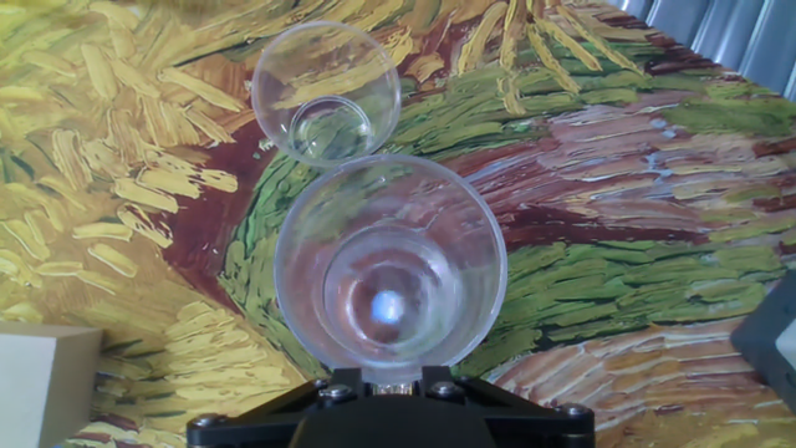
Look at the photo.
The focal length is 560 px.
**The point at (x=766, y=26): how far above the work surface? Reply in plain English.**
It's 0 millimeters up.

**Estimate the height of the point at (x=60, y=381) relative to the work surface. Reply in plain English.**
It's 46 millimeters up.

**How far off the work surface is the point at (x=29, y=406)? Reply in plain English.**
Its height is 59 millimeters.

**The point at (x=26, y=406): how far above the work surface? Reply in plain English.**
It's 59 millimeters up.

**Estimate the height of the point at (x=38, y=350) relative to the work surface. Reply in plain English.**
It's 59 millimeters up.

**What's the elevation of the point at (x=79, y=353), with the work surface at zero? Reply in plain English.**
It's 28 millimeters up.

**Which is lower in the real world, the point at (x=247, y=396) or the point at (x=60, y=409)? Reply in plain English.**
It's the point at (x=247, y=396).

